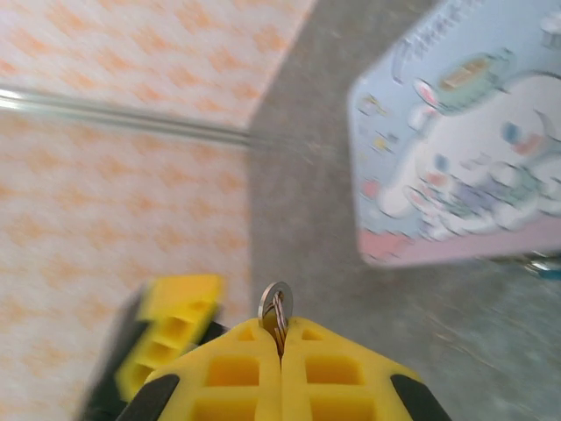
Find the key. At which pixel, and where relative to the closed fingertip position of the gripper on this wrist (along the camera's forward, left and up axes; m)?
(276, 305), offset (-0.002, 0.002, 0.009)

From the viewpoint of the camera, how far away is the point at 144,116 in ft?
2.448

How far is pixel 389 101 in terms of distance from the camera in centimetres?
20.4

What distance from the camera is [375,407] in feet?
0.188

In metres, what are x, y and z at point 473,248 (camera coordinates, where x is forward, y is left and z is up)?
(0.146, -0.081, -0.018)

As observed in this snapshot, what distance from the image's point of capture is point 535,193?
125 mm

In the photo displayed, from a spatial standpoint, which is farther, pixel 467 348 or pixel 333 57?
pixel 333 57

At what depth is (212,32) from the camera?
56.4 centimetres

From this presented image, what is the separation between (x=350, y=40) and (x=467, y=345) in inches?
13.29

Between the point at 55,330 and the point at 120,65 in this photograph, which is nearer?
the point at 55,330

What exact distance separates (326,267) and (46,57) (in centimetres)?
60.3

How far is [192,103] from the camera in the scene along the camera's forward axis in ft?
2.415

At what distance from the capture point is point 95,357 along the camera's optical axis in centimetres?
59.1

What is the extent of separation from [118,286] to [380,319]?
1.711 ft

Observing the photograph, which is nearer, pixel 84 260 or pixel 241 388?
pixel 241 388

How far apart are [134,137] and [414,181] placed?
0.709 metres

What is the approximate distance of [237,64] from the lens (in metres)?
0.633

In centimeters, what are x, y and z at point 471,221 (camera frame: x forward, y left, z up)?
(14.8, -8.1, -0.6)
